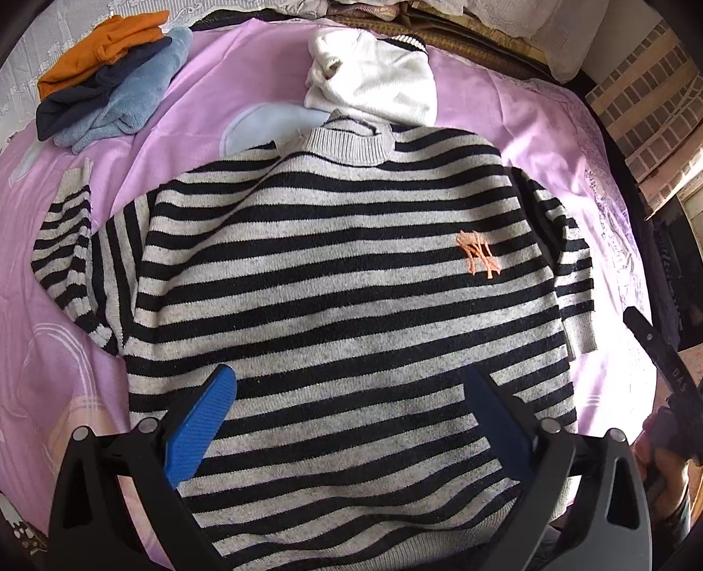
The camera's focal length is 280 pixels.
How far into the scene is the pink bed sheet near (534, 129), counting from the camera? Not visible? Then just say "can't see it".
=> 36.8 centimeters
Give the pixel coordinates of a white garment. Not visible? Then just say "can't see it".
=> (376, 80)
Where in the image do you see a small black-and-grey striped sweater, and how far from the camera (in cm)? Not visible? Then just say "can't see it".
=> (335, 273), 21.5 centimeters
